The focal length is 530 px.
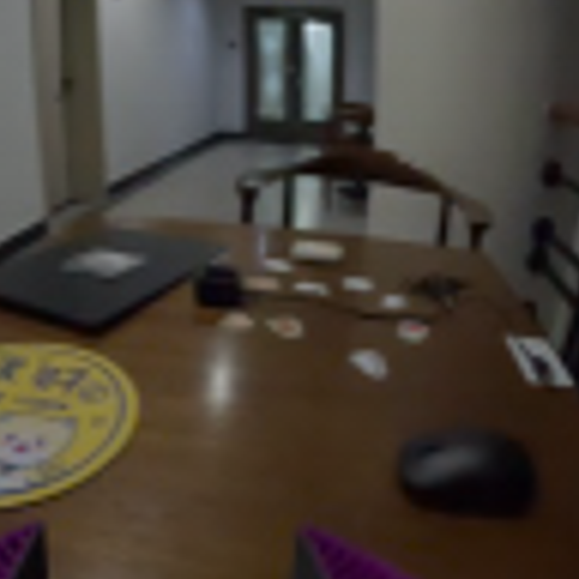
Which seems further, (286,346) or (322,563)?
(286,346)

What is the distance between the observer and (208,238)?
2.680ft

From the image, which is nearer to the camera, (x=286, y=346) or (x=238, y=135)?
(x=286, y=346)

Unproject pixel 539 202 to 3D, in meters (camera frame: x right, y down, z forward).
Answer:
(0.838, -0.297, 1.578)

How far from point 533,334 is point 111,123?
3.933 metres

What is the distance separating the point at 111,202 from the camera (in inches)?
156.07

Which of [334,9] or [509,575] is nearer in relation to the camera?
[509,575]

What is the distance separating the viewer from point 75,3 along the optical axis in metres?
3.184

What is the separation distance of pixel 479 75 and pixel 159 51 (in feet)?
13.067

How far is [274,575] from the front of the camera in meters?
0.266

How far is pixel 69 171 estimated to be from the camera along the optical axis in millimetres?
3773

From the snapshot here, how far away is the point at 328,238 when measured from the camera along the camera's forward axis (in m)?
0.867

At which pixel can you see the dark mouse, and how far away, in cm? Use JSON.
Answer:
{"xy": [467, 467], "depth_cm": 32.6}

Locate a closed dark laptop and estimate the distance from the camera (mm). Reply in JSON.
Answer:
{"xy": [87, 280], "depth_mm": 602}

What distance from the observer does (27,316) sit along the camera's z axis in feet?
1.741

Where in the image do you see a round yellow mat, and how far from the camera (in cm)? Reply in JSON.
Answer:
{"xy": [9, 425], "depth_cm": 35.4}

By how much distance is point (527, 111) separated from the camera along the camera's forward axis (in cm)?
146.5

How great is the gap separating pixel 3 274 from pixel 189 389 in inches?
13.48

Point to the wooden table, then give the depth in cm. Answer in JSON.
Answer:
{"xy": [250, 425], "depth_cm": 39.7}

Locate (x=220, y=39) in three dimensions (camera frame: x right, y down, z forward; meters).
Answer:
(-0.776, -3.427, 6.603)

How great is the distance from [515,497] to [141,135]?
4.722 meters
